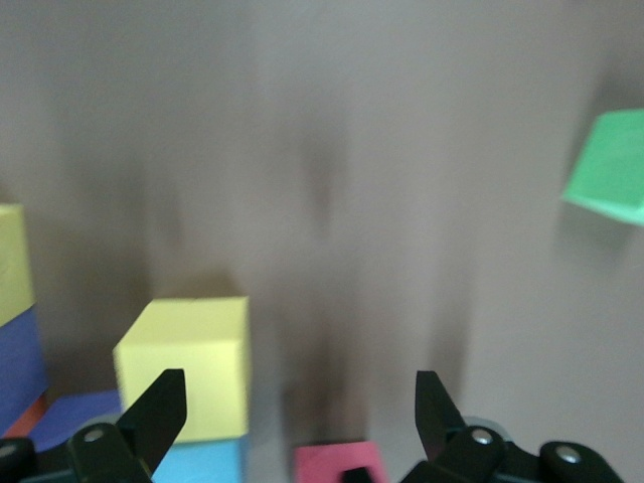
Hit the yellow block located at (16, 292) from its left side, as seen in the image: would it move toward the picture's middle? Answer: yes
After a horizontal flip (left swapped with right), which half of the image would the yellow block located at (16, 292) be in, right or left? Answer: right
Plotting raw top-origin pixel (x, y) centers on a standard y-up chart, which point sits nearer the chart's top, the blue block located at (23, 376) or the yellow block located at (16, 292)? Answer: the blue block
